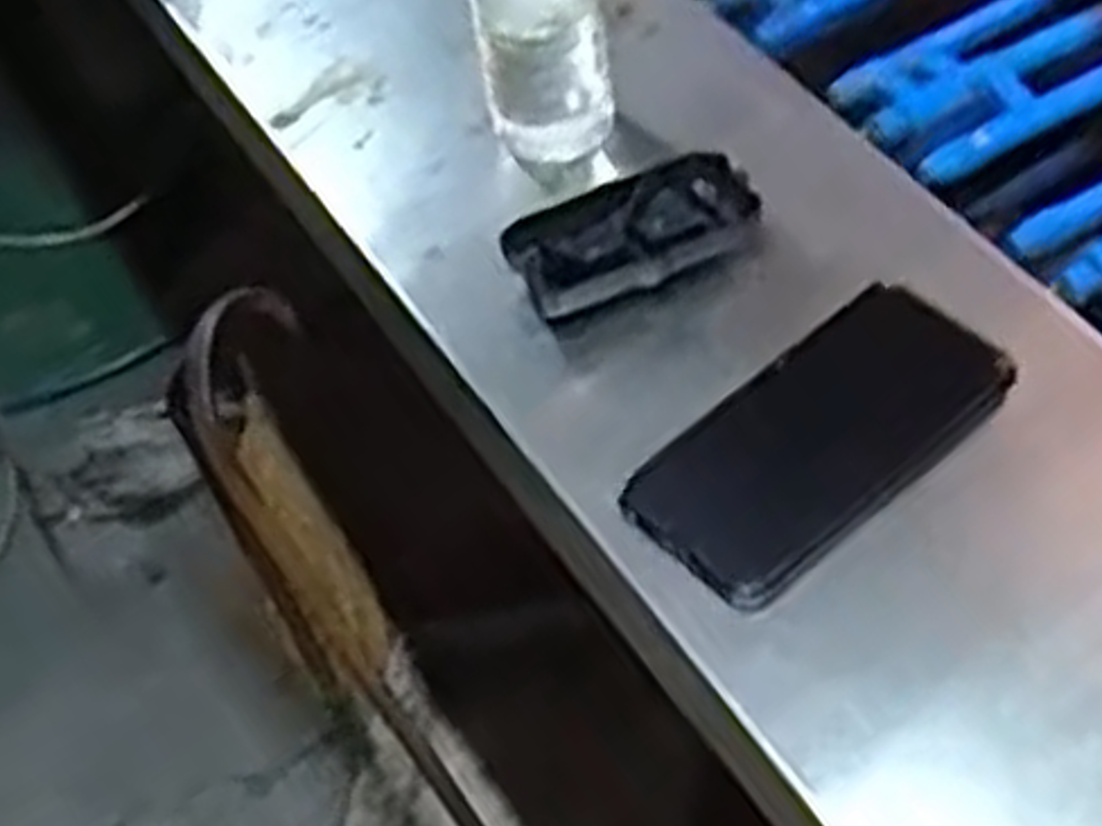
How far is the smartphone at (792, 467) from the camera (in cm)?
65.6
